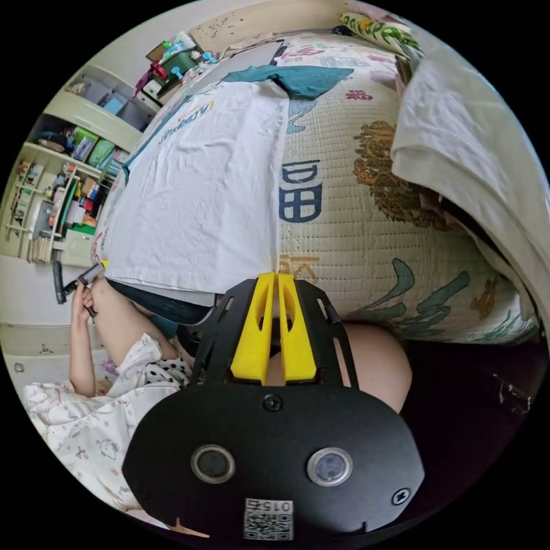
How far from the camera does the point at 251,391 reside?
4.7cm

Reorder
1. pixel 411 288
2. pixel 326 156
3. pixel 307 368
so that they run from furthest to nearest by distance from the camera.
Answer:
pixel 326 156
pixel 411 288
pixel 307 368

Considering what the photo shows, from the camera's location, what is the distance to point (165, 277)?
234 millimetres

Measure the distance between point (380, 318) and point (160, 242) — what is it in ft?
1.264

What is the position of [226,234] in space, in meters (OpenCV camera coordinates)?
(-0.068, -0.060, 0.206)

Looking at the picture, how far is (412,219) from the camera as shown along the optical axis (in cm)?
14.4

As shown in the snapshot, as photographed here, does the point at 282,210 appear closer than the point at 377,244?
No

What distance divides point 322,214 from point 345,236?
0.038 meters

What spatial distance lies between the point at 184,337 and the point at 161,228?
43.7cm

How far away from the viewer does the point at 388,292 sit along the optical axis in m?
0.165

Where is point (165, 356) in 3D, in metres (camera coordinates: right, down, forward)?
(-0.386, 0.268, 0.446)

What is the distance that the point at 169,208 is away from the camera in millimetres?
252

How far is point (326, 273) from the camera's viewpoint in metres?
0.184

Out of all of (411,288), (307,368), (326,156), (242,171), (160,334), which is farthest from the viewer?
(160,334)

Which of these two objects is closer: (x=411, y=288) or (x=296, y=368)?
(x=296, y=368)

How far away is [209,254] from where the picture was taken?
0.690ft

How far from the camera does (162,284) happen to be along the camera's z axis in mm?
237

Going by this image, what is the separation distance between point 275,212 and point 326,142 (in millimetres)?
141

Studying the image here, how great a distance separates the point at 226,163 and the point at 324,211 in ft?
0.589

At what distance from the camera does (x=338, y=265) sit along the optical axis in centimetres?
17.7

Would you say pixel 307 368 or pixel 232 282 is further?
pixel 232 282

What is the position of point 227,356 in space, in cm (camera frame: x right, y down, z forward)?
(-2.2, 3.4, 6.4)

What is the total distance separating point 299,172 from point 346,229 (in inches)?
4.07
